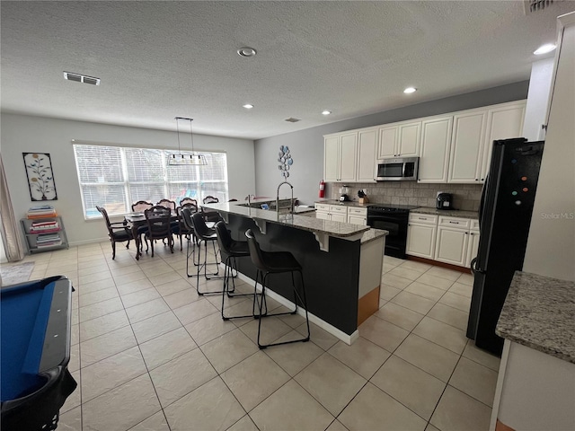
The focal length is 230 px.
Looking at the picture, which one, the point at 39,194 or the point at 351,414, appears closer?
the point at 351,414

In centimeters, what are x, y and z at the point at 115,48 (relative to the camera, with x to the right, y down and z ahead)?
(-156, -152, 209)

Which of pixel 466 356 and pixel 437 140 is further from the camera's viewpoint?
pixel 437 140

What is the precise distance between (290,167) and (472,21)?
487 centimetres

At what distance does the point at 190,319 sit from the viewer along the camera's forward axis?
7.96ft

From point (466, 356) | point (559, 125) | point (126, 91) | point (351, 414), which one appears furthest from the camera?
point (126, 91)

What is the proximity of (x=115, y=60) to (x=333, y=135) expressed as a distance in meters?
3.80

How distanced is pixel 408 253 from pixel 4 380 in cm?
435

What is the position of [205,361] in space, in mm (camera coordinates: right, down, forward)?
(-666, 1183, 1867)

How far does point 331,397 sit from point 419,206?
11.7 ft

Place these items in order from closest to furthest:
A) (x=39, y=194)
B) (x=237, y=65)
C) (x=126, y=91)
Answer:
(x=237, y=65), (x=126, y=91), (x=39, y=194)

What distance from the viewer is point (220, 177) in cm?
713

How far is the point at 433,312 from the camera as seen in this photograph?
248 cm

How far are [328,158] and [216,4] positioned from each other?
3838 millimetres

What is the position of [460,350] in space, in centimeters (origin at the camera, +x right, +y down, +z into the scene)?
(145, 114, 193)

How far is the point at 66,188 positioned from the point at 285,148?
5.04m

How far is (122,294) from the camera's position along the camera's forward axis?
2961 mm

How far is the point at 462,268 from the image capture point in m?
3.44

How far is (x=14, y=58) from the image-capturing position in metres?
2.22

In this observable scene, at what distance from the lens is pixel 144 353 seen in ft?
6.47

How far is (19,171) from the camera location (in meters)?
4.33

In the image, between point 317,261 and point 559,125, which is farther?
point 317,261

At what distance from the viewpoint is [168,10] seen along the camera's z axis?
5.41ft
